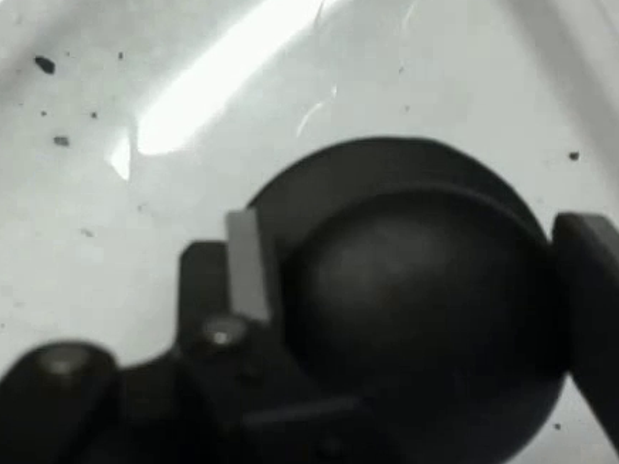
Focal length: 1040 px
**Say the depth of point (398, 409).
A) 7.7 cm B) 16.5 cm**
B

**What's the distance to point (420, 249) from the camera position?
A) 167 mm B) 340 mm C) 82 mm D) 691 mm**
A

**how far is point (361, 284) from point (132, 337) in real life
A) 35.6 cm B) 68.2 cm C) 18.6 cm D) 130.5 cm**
C

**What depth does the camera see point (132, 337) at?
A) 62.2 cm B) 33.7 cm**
B

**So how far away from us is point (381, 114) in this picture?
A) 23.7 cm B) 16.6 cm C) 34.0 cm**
C

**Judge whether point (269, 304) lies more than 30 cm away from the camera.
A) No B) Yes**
A

